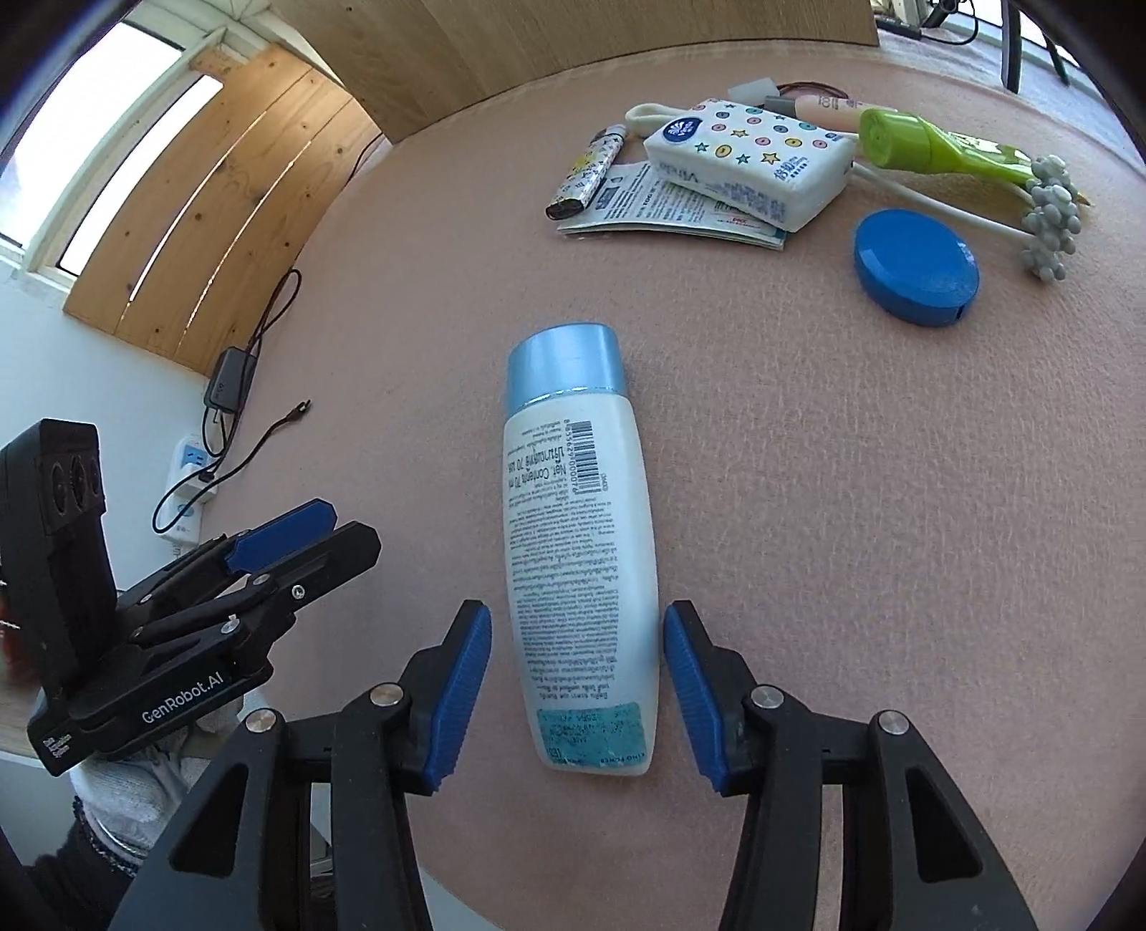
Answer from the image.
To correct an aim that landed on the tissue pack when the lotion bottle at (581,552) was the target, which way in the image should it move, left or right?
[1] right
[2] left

2

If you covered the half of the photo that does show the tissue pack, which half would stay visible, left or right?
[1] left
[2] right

1

